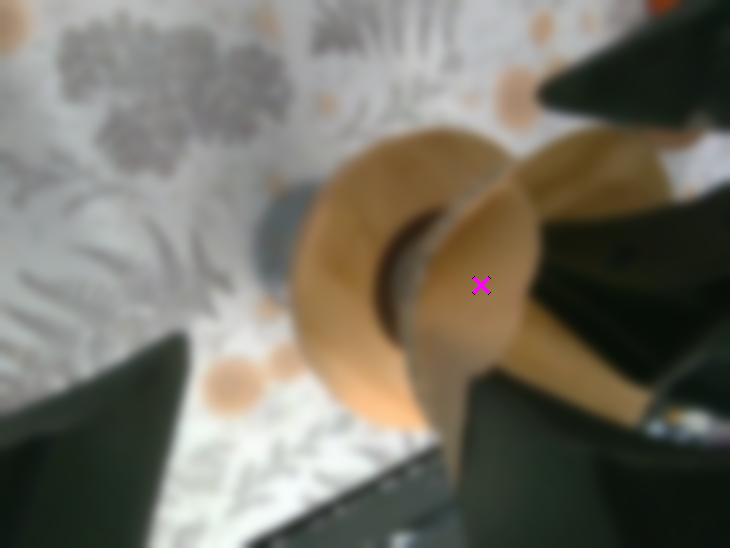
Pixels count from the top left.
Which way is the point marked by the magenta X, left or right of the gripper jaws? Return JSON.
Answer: {"result": "right"}
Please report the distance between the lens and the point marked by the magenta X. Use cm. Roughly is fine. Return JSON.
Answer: {"result_cm": 13}
